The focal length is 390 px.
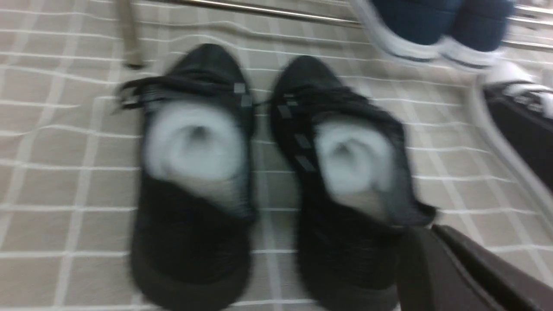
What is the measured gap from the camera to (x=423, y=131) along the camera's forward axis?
0.44 metres

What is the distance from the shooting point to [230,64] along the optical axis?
1.247 feet

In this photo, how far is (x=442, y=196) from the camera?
381mm

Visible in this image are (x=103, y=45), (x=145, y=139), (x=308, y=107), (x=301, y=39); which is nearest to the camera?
(x=145, y=139)

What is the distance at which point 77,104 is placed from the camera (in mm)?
369

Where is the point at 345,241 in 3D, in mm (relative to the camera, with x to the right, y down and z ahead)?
(44, 52, 252)

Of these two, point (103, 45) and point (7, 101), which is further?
point (103, 45)

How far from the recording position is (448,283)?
89 mm

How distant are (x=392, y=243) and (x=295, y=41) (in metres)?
0.34

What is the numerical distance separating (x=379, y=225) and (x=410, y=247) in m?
0.13

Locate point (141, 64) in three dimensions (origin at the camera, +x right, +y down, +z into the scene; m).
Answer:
(-0.144, -0.101, 0.414)

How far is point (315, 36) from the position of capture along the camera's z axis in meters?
0.52

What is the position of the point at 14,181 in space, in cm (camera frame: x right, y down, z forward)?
(-20.5, 1.6, 30.4)

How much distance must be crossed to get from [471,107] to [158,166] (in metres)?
0.37

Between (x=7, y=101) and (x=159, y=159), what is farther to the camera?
(x=7, y=101)

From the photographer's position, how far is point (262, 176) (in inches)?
13.99

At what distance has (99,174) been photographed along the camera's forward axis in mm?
323

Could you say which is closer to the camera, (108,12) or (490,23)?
(490,23)

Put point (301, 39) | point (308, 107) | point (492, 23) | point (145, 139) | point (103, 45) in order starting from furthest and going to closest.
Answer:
point (301, 39) > point (103, 45) > point (492, 23) > point (308, 107) > point (145, 139)

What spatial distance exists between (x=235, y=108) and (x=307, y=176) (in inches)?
2.87

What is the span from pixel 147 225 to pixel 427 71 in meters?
0.42

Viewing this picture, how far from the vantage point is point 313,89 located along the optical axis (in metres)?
0.33

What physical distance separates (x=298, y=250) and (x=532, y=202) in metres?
0.26
